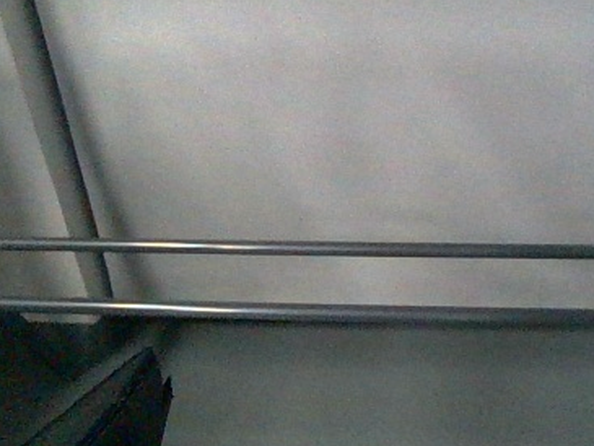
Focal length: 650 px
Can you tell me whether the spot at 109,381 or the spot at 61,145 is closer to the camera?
the spot at 109,381
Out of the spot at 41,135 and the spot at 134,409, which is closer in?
the spot at 134,409
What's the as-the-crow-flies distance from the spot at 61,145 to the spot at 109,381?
roughly 1535 mm
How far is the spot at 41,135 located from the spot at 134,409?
roughly 1491 mm
